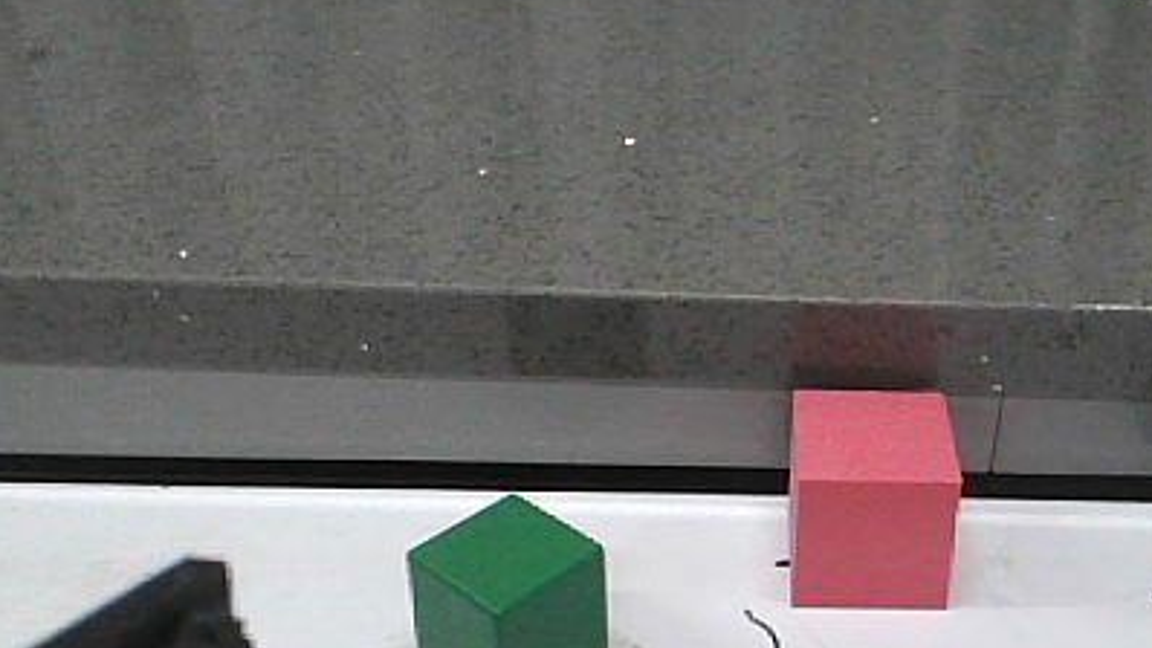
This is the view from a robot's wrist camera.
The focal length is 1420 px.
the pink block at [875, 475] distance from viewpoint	50.1 cm.
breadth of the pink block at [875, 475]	6.0 cm.
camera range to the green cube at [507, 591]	46.0 cm.
